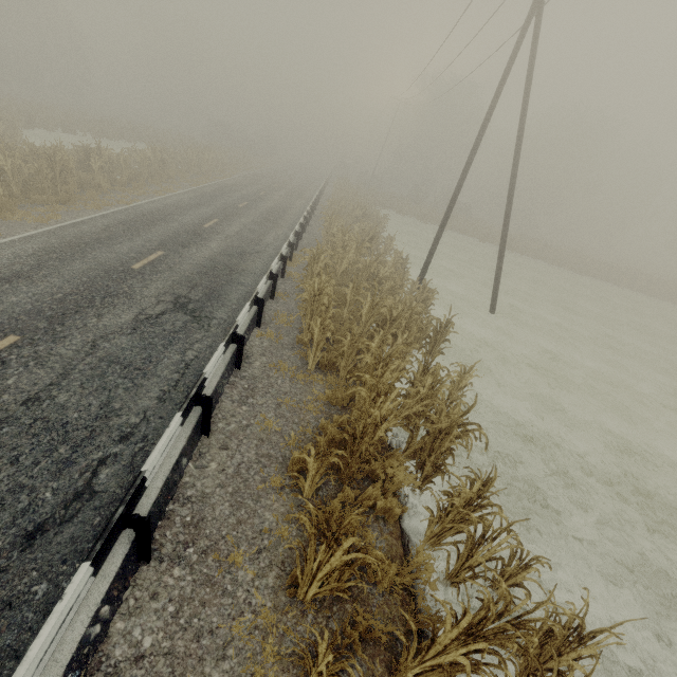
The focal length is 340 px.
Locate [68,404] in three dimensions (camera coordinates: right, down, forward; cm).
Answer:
(-429, 105, 537)

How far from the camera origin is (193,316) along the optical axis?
28.0ft

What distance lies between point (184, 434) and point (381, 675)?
4.11 meters

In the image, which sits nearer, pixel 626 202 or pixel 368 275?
pixel 368 275

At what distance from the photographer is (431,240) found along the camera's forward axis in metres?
32.8

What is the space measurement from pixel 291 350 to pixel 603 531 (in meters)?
7.82

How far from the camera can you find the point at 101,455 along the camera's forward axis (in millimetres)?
4824

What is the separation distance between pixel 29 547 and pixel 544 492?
8.86 m

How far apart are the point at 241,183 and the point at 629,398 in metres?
28.2

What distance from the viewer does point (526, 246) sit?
3444 centimetres

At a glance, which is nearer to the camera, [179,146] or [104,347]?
[104,347]

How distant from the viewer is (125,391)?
233 inches

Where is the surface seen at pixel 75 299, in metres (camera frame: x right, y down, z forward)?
(-6.05, -0.89, 7.79)

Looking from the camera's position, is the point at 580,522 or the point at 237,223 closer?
the point at 580,522

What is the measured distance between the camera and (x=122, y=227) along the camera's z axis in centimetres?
1252

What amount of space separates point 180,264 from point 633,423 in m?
15.8

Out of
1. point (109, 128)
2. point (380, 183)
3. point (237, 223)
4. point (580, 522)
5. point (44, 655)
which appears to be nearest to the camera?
point (44, 655)

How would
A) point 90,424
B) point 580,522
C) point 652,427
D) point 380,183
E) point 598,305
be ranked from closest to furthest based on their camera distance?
point 90,424, point 580,522, point 652,427, point 598,305, point 380,183

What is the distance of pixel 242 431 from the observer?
611 cm
